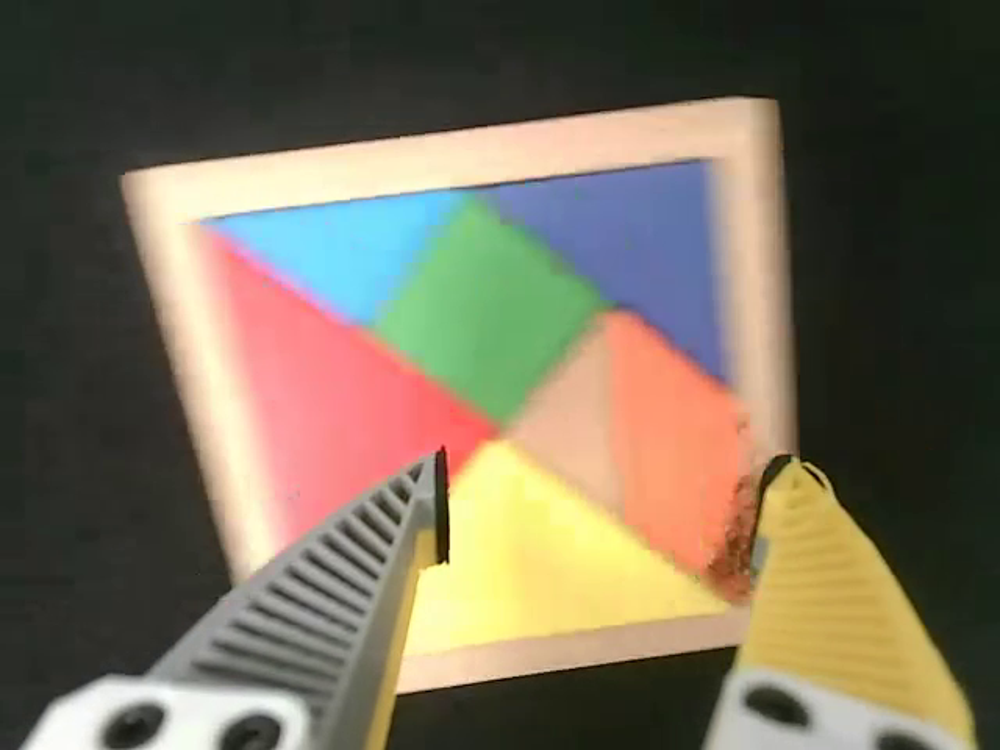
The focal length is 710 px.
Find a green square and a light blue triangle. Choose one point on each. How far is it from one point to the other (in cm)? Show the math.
Green square: at (491, 308), depth ≈ 14.8 cm
Light blue triangle: at (346, 253), depth ≈ 14.3 cm
Gap in the image plane ≈ 3.1 cm
Depth gap = 14.8 − 14.3 = 0.5 cm
Straight-line distance = √(gap in the image plane² + depth gap²) = √(3.1² + 0.5²) = 3.1 cm
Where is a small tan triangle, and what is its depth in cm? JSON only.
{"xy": [560, 425], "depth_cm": 15.6}
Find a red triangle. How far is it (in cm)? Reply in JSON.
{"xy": [346, 413], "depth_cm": 15.1}
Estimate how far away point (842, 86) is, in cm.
14.4
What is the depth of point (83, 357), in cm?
14.6
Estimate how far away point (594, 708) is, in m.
0.175
